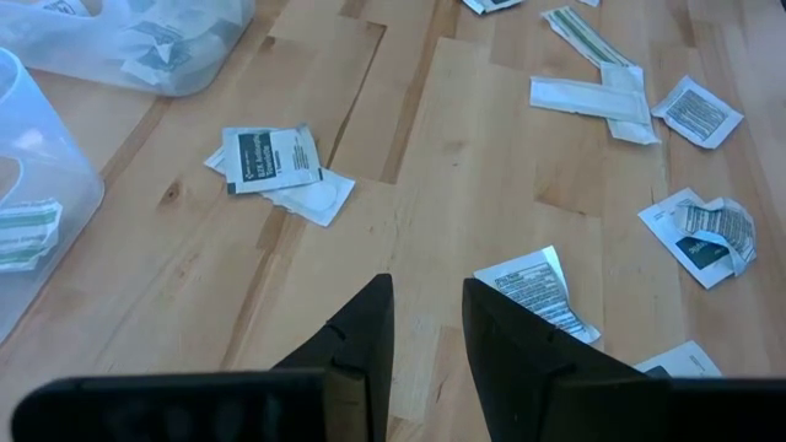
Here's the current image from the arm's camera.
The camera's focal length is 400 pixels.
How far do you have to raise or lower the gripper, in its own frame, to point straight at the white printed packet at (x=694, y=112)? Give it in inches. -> Go 1.3 in up.
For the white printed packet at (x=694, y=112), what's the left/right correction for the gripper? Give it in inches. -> Just about 8.5 in right.
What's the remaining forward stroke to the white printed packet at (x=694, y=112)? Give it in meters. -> 0.216 m along the approach axis.
